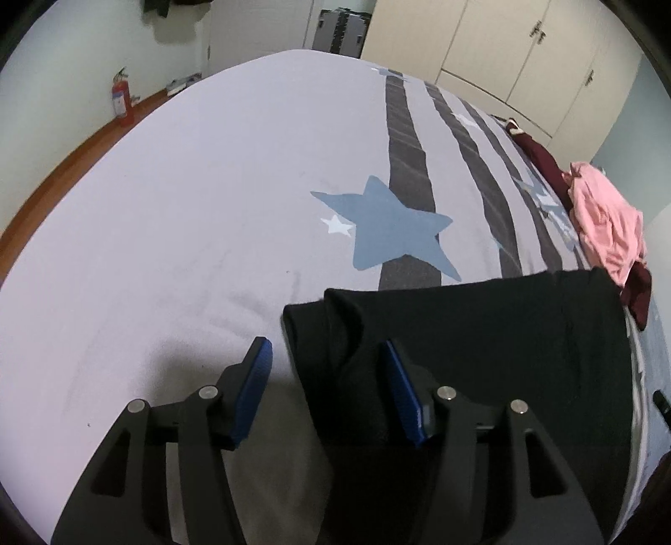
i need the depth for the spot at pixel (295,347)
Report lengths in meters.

About 0.112 meters.

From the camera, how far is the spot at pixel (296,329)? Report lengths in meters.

That's 0.116 meters.

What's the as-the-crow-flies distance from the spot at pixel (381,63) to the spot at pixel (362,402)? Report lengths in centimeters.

Around 138.3 centimeters, point to point.

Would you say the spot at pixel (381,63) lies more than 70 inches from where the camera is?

no

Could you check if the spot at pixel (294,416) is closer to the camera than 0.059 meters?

no

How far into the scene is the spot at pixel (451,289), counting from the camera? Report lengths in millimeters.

Depth: 147 millimeters.

